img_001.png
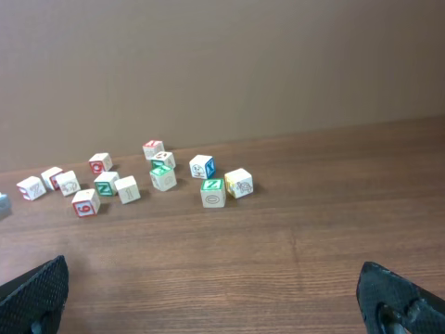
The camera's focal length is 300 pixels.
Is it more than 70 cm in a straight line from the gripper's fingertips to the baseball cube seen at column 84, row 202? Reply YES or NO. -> NO
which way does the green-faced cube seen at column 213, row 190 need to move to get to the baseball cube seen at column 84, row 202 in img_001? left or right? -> left
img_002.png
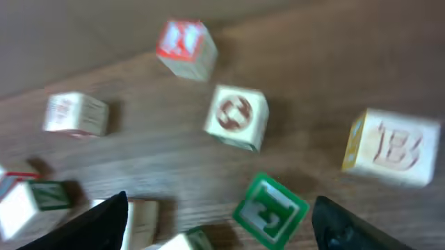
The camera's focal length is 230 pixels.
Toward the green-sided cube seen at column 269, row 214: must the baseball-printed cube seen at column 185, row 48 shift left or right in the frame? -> right
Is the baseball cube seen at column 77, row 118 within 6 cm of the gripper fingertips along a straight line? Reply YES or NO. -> NO
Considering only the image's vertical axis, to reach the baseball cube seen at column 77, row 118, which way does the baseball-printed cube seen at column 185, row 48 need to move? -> down
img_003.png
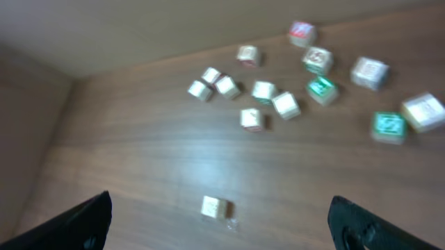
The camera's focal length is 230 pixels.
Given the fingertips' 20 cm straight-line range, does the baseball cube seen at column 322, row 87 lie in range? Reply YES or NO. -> NO
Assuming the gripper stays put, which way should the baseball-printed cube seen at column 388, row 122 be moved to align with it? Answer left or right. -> left
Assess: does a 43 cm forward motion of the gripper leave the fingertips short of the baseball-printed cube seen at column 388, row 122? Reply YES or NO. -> NO
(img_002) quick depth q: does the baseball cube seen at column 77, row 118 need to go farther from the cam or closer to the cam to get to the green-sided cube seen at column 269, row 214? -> closer
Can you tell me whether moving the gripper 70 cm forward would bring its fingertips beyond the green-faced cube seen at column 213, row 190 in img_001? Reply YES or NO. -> YES
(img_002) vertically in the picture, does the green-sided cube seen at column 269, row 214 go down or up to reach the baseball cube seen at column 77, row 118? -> up
